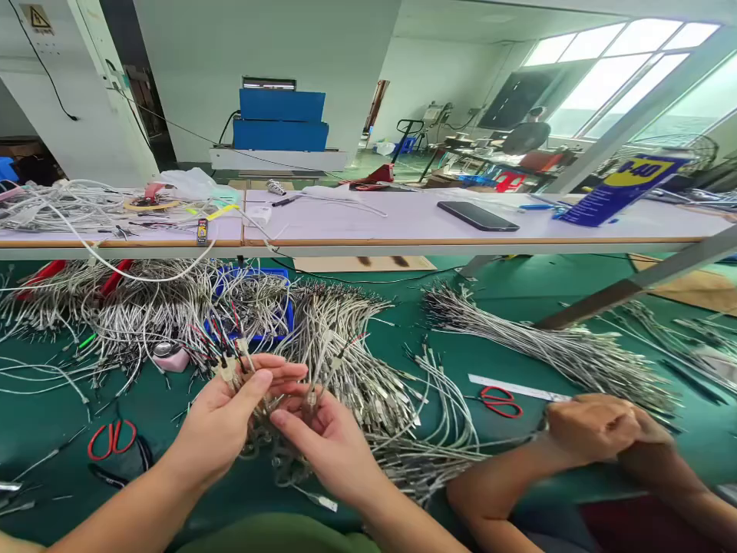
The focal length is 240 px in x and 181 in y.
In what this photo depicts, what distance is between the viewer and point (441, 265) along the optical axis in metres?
1.281

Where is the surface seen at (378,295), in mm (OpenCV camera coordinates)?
(28, 94, 964)

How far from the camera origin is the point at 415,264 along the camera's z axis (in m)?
1.251

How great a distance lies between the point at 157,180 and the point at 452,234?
1.773ft

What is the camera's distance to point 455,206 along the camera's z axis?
0.647m

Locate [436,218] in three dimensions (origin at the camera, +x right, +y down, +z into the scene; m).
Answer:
(0.124, -0.156, 0.559)

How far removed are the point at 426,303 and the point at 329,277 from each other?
0.364 meters

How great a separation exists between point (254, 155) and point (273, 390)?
2593mm

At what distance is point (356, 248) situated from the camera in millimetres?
434

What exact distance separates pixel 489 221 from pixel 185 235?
58.3 centimetres

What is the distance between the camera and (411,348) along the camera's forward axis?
2.689ft

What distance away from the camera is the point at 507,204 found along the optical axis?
73.5 centimetres

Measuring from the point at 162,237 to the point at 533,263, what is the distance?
1.807 m

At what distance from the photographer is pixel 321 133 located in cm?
210.1

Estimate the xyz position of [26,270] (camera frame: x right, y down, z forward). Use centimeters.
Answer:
(-141.8, -2.7, 58.6)

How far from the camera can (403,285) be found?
1073 mm

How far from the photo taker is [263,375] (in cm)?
21.5
